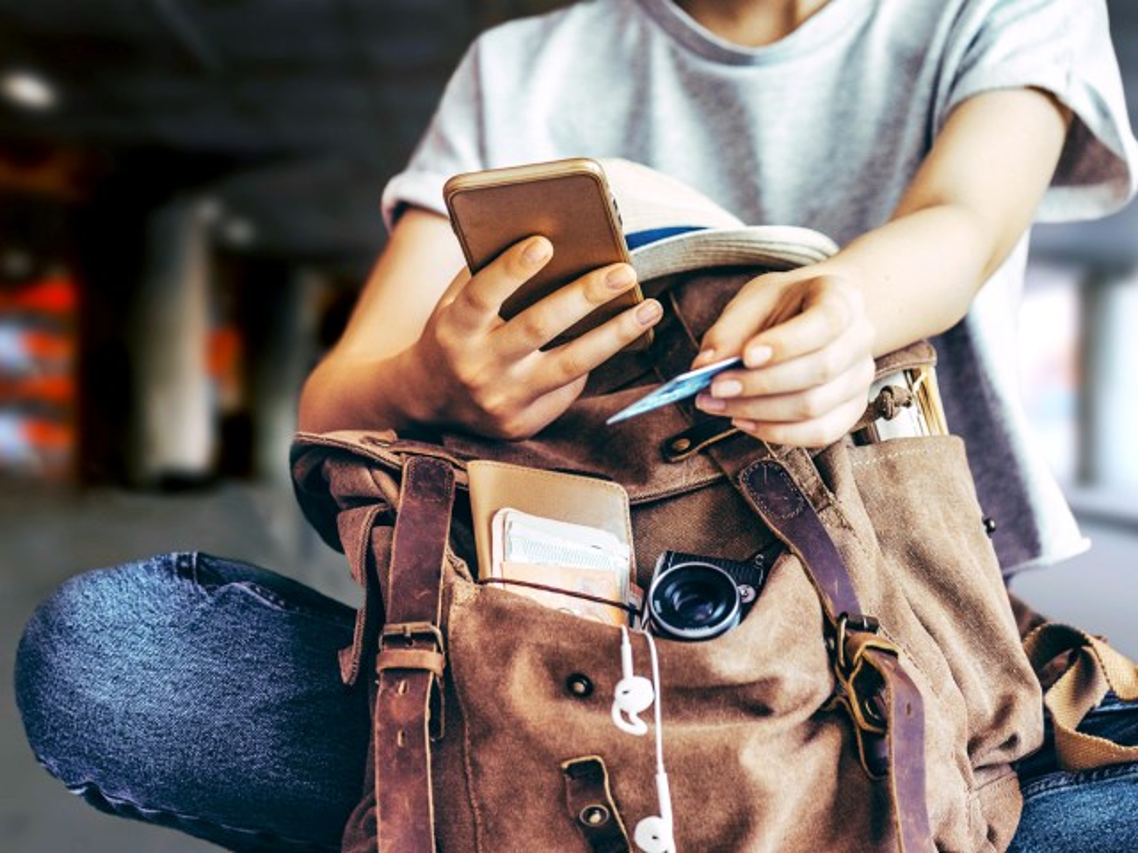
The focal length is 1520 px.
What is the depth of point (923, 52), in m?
1.315
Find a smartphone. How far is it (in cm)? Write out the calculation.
Position in the image: (552, 217)
Edges: (456, 175), (642, 295)
Size in the image = sqrt((642 - 456)**2 + (295 - 175)**2) = 221 px
True size ~ 13.8 cm
Depth = focal length * true size / size in the image = 1520 * 13.8 / 221 = 94.9 cm
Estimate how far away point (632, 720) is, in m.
0.895
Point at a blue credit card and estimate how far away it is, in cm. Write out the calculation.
Position in the image: (676, 390)
Edges: (605, 422), (742, 359)
Size in the image = sqrt((742 - 605)**2 + (422 - 359)**2) = 151 px
True size ~ 8.8 cm
Depth = focal length * true size / size in the image = 1520 * 8.8 / 151 = 88.6 cm
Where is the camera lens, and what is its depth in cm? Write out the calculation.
Position in the image: (694, 601)
Edges: (648, 605), (738, 599)
Size in the image = sqrt((738 - 648)**2 + (605 - 599)**2) = 90 px
True size ~ 5.5 cm
Depth = focal length * true size / size in the image = 1520 * 5.5 / 90 = 92.9 cm
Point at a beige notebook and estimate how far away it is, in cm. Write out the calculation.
Position in the image: (546, 505)
Edges: (470, 496), (630, 532)
Size in the image = sqrt((630 - 470)**2 + (532 - 496)**2) = 164 px
True size ~ 10.7 cm
Depth = focal length * true size / size in the image = 1520 * 10.7 / 164 = 99.2 cm
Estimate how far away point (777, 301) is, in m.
0.942
